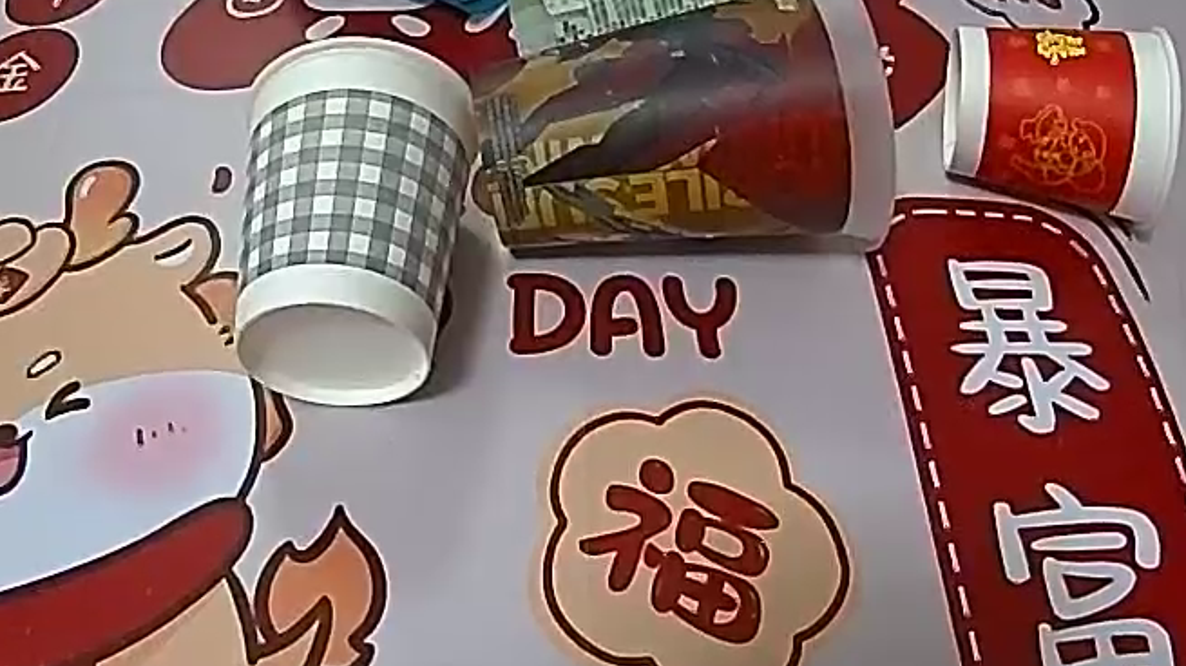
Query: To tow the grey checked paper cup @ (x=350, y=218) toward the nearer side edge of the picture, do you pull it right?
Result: no
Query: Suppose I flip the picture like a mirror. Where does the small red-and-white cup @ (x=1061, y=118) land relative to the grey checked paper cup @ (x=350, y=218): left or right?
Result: left
